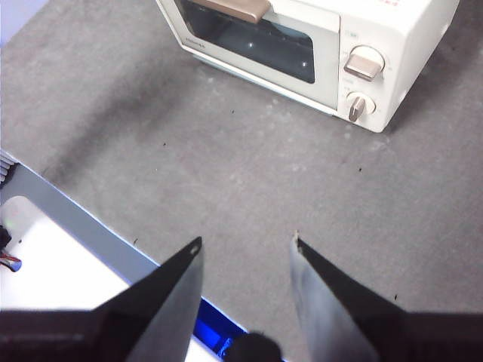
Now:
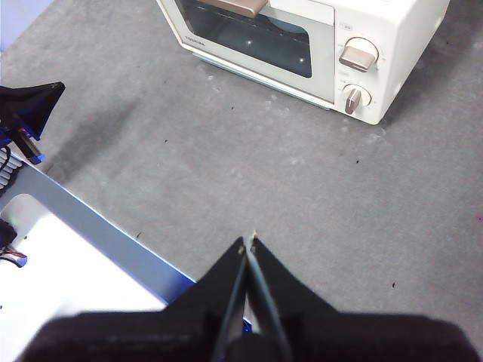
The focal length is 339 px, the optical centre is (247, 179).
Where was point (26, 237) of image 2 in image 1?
[20, 241]
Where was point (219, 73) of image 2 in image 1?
[220, 76]
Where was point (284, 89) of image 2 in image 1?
[286, 94]
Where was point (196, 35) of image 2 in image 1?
[196, 36]
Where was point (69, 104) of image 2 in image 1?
[67, 105]
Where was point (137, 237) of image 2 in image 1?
[134, 243]
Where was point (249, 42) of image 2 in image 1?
[250, 45]
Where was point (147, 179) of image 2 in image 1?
[145, 184]
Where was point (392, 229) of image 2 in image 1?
[394, 240]
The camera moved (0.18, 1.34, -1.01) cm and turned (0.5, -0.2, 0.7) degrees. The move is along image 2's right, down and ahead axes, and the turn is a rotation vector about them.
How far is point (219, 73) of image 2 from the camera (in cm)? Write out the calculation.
In image 1: (220, 76)
Lens distortion: small
Without the rotation = (220, 76) rotated by (-0.5, 0.2, -0.7) degrees = (220, 80)
Parallax in y = 80 - 73 = 7 px, too small to triangulate
Estimated depth: about 59.2 cm
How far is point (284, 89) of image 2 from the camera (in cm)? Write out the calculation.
In image 1: (286, 94)
Lens distortion: small
Without the rotation = (286, 94) rotated by (-0.5, 0.2, -0.7) degrees = (286, 97)
Parallax in y = 97 - 89 = 8 px, too small to triangulate
Estimated depth: about 51.4 cm
